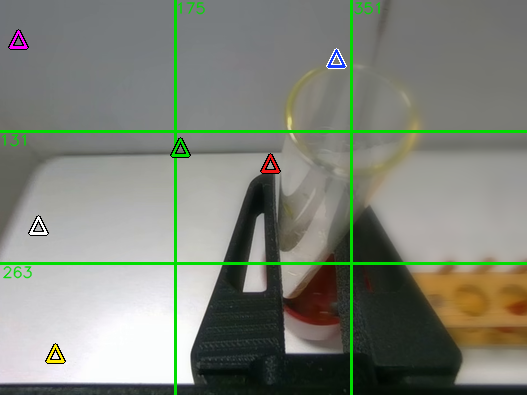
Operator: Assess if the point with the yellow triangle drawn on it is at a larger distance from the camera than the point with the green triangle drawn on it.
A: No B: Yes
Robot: A
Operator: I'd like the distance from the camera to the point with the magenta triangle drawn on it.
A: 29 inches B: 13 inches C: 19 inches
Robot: B
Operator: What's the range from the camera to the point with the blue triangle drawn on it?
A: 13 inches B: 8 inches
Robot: A
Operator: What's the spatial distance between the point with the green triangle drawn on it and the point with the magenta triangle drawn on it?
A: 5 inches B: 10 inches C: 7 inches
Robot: C
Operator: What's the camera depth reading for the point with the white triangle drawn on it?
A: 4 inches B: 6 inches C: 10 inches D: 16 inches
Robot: D
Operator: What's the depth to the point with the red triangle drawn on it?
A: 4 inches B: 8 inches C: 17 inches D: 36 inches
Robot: C
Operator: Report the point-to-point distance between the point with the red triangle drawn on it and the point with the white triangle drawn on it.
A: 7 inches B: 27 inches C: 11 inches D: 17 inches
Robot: C
